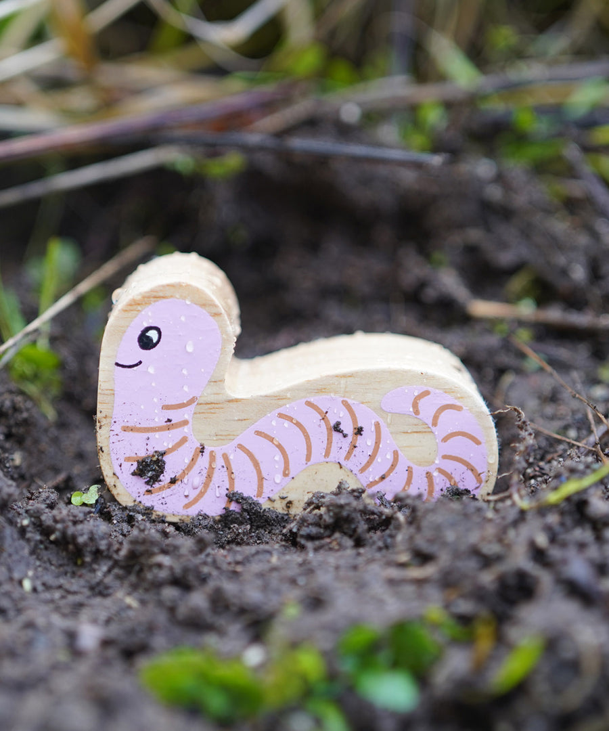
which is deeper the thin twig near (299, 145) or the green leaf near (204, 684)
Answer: thin twig
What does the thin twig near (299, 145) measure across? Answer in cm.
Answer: 0.3
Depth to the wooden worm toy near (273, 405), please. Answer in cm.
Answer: 18.7
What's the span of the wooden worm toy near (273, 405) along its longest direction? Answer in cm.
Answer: 7.5
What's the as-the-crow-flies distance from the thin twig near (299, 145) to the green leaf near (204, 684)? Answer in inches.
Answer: 6.0
